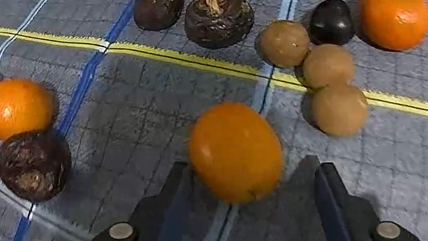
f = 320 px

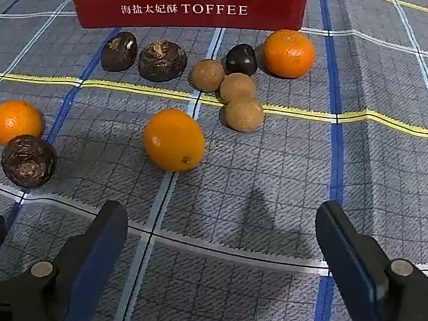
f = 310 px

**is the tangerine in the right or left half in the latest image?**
Right

